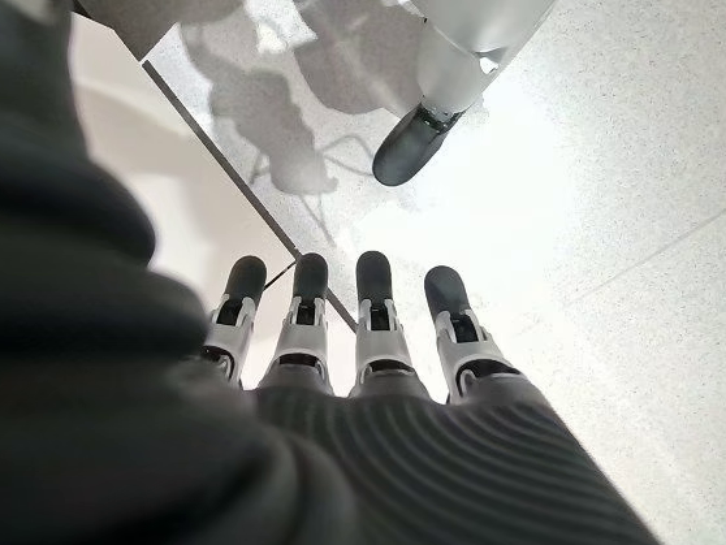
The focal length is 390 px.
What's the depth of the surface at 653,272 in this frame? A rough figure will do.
Approx. 58cm

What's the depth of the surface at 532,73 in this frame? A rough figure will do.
Approx. 53cm

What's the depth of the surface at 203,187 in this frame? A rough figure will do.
Approx. 42cm

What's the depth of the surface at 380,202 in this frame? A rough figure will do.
Approx. 57cm

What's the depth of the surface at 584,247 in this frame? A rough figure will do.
Approx. 58cm

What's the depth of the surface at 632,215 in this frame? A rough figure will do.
Approx. 56cm

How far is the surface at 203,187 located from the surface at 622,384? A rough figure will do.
Approx. 64cm

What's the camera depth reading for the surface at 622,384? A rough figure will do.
Approx. 61cm

